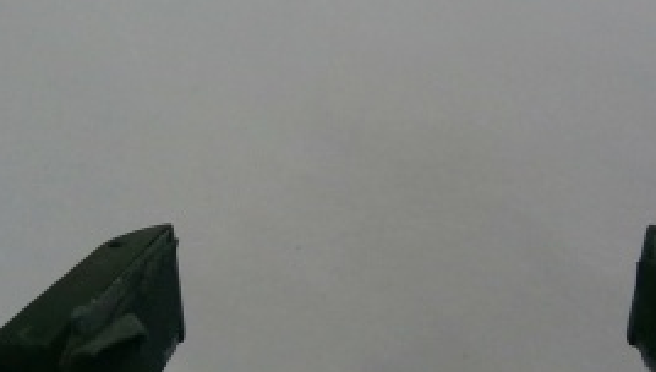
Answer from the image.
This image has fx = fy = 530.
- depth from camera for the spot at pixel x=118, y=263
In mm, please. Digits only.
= 80
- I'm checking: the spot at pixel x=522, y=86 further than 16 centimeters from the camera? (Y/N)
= Y
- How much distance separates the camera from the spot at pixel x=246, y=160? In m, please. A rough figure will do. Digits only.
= 0.20
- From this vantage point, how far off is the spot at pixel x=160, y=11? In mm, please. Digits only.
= 260
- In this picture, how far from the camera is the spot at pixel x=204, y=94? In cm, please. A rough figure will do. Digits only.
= 22
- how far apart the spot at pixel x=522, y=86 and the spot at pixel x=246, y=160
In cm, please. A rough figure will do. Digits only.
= 12
